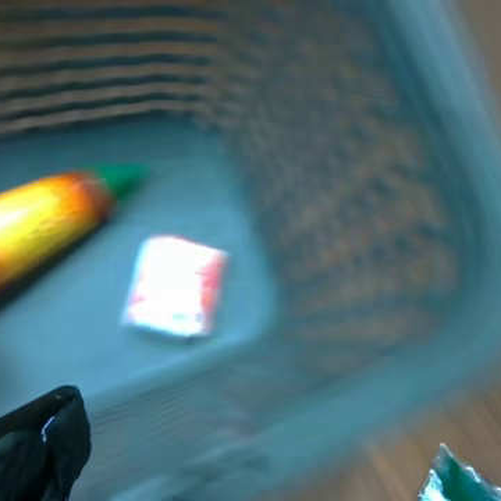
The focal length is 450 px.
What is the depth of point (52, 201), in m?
0.327
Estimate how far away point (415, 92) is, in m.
0.217
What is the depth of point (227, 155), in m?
0.411
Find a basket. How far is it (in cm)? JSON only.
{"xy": [298, 109], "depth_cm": 29.7}
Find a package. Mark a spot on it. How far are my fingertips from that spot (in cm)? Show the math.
Where the fingertips would meet: pixel (302, 412), depth ≈ 9.5 cm
Package: pixel (177, 272), depth ≈ 38.1 cm
Ahead = object depth − fingertip depth = 38.1 − 9.5 = 28.6 cm
Right of the fingertips ≈ -10.8 cm
Down from the fingertips ≈ -1.7 cm
Straight-line distance = √(ahead² + right² + down²) = √(28.6² + (-10.8)² + (-1.7)²) = 30.6 cm
